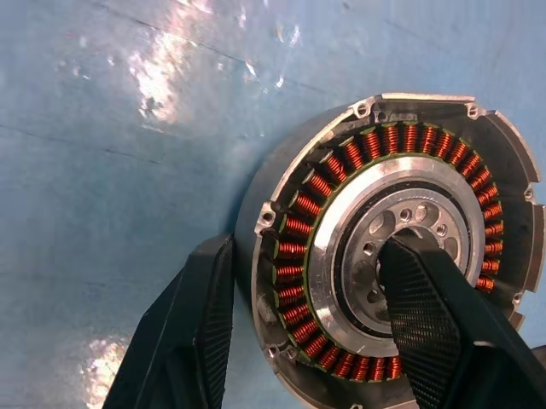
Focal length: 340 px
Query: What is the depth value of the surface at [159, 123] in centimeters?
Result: ~10.3 cm
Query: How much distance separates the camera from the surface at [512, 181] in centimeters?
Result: ~11.3 cm
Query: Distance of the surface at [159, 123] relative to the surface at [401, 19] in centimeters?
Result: ~10.9 cm
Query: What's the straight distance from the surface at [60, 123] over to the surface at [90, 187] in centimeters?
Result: ~1.9 cm
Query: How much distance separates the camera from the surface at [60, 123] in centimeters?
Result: ~9.2 cm
